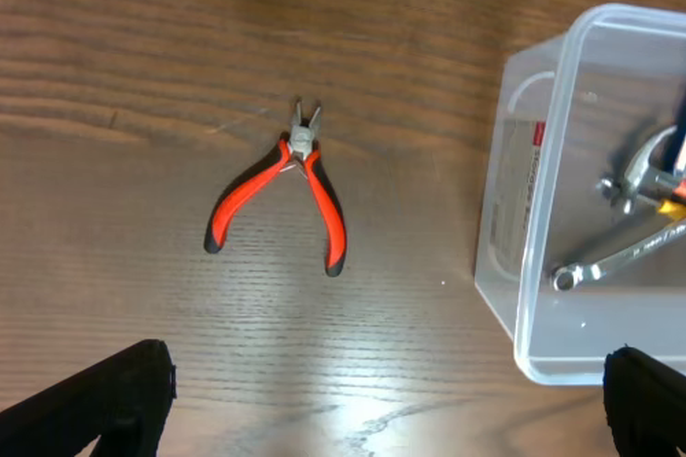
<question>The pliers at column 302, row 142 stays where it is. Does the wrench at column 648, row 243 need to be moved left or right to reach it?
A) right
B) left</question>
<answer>B</answer>
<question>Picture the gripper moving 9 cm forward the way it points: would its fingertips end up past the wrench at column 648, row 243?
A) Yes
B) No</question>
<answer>B</answer>
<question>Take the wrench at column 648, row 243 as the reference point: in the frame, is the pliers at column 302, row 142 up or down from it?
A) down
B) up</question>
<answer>B</answer>
